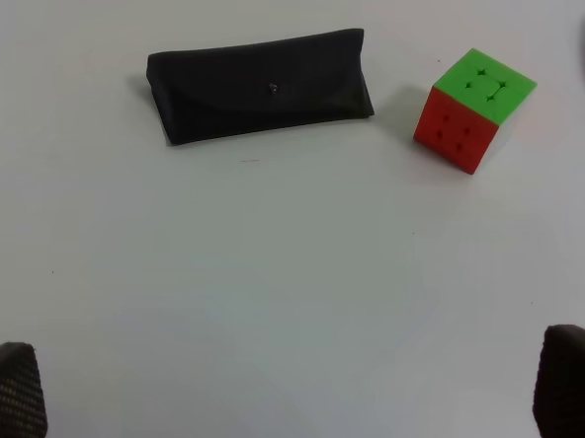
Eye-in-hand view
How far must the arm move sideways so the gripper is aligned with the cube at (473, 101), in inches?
5.3 in to the right
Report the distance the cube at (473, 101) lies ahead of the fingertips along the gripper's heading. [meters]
0.309 m
